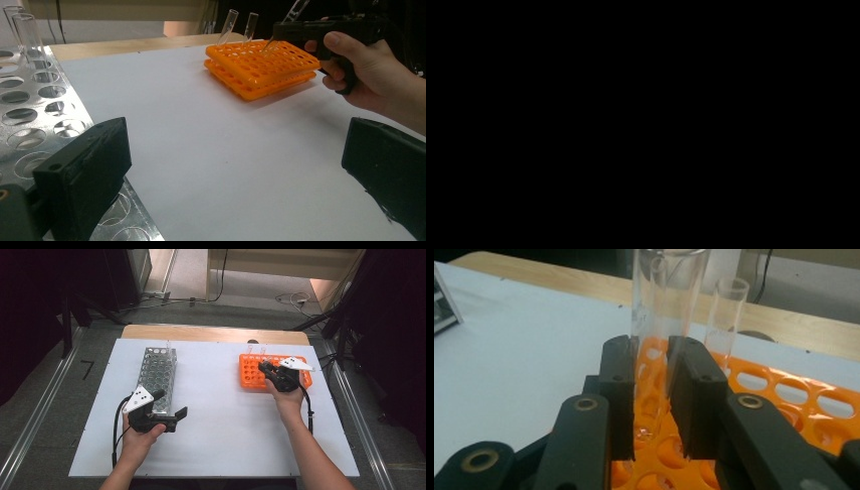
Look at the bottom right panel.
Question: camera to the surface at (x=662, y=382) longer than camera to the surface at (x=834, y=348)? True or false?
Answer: False.

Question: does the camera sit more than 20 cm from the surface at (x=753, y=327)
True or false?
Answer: True.

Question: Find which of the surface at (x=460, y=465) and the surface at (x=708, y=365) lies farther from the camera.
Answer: The surface at (x=708, y=365).

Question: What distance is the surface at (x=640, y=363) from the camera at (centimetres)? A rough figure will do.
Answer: 8 cm.

